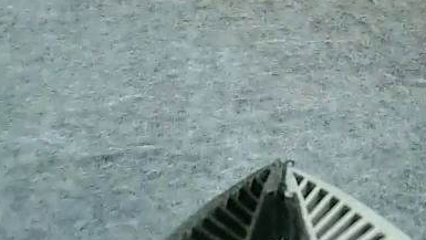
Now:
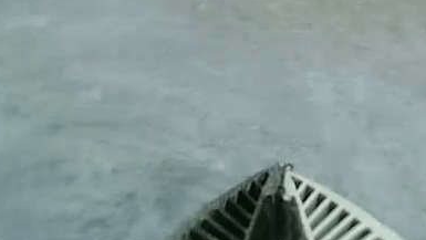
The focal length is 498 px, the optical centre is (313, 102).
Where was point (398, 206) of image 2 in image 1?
hidden
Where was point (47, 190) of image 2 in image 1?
out of view
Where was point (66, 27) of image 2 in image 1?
out of view
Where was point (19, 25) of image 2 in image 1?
out of view
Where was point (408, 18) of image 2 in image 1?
out of view
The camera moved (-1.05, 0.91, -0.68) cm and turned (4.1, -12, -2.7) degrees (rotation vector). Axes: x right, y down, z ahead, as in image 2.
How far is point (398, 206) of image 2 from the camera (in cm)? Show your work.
Match in image 1: hidden, so can't triangulate
Depth by eye ≈ 19.6 cm
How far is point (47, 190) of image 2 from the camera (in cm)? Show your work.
Match in image 1: out of view, so can't triangulate
Depth by eye ≈ 19.6 cm
